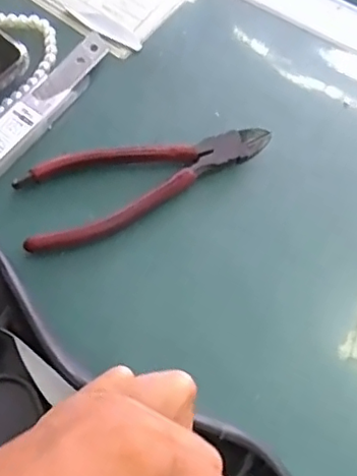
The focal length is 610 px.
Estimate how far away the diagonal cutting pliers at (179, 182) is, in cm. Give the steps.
Edges: (13, 185), (271, 134)
Physical span parallel to the image plane ≈ 15.4 cm
Span in the image = √((271 - 13)² + (185 - 134)²) = 263 px
Distance from the camera = focal length · physical span / span in the image = 610 · 15.4 / 263 = 35.7 cm
